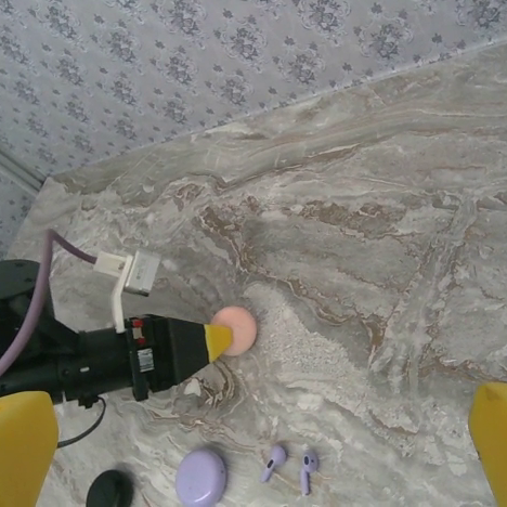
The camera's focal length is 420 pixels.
**In order to align with the lilac earbud at column 276, row 458, should the arm translate left or right?**
Right.

**which way in the cam pic up or down so the jaws face the lilac earbud at column 276, row 458**
Down.

**Give the depth of the lilac earbud at column 276, row 458 relative to the camera. Report lengths in inches.**
14.1 in.

